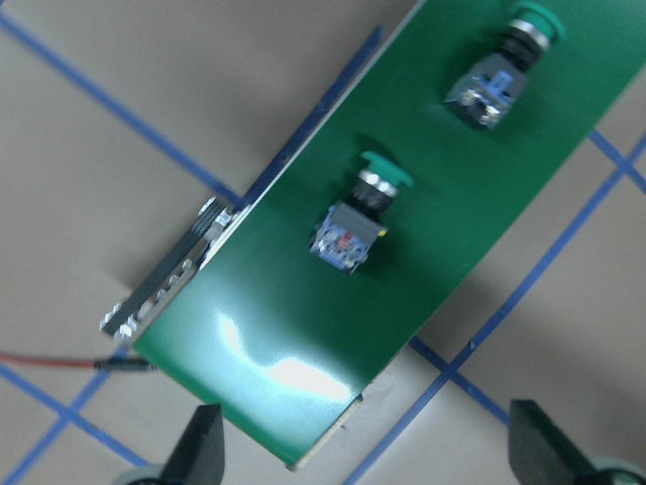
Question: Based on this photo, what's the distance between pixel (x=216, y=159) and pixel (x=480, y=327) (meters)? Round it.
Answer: 0.28 m

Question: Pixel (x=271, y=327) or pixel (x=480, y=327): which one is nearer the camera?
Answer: Pixel (x=271, y=327)

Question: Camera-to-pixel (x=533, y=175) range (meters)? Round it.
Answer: 0.34 m

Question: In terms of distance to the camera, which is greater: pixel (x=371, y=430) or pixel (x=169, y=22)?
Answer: Pixel (x=371, y=430)

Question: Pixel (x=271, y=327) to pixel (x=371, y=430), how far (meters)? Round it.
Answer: 0.17 m

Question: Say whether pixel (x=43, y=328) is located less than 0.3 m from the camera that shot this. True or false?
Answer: False

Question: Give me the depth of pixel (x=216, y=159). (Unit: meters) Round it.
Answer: 0.39 m

